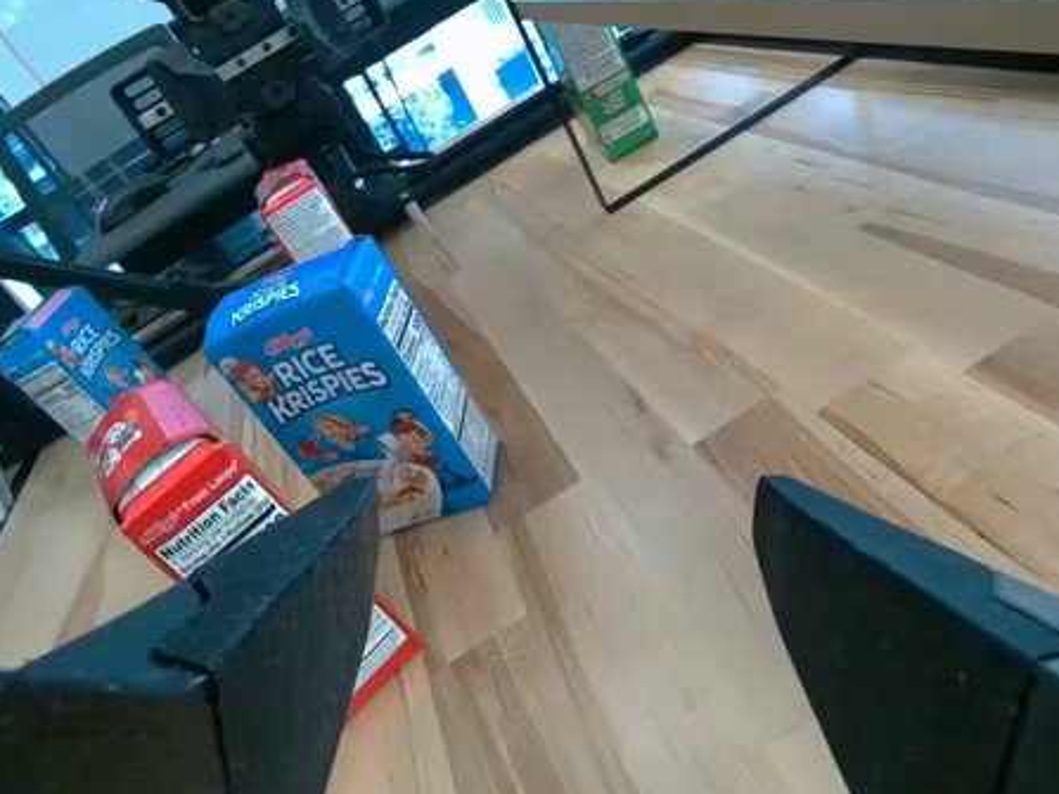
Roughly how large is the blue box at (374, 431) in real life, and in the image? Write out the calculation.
Physical size ≈ 12.7 cm
Endpoints: (276, 276), (430, 518)
Size in pixels = sqrt((430 - 276)^2 + (518 - 276)^2) = 287 px
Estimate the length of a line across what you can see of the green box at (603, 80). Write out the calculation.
Physical size ≈ 4.6 cm
Endpoints: (571, 96), (628, 69)
Size in pixels = sqrt((628 - 571)^2 + (96 - 69)^2) = 63 px
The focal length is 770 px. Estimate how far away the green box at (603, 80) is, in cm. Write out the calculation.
Depth = focal length * physical size / size in pixels = 770 * 4.6 / 63 = 56.2 cm
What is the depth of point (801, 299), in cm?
35.2
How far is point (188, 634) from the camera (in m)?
0.06
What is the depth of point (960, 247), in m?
0.33
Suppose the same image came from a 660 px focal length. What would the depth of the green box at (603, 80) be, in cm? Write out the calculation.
Depth = focal length * physical size / size in pixels = 660 * 4.6 / 63 = 48.2 cm
